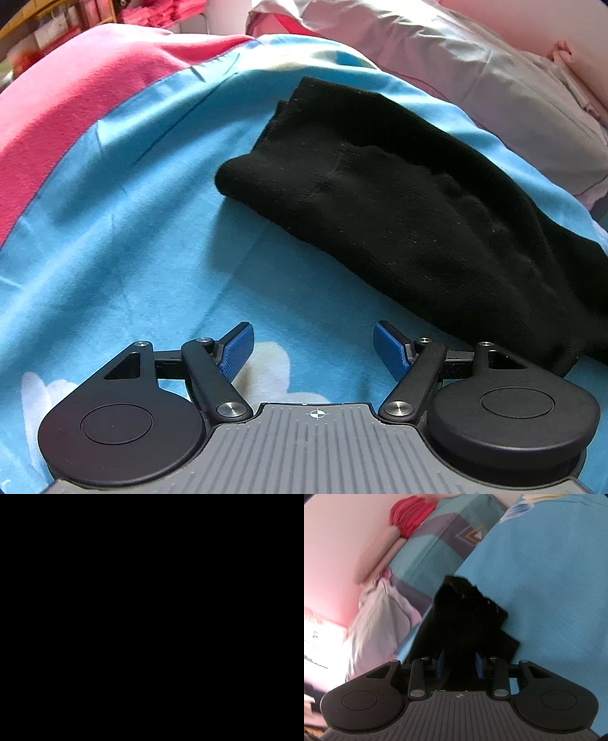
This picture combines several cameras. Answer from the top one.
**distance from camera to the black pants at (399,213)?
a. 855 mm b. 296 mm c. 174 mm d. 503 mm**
c. 174 mm

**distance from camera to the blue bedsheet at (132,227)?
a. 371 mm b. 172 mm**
b. 172 mm

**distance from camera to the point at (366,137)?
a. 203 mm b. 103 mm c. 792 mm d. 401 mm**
a. 203 mm

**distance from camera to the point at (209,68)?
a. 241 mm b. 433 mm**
a. 241 mm

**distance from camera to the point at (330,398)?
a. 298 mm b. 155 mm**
b. 155 mm

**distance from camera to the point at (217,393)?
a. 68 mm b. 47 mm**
a. 68 mm

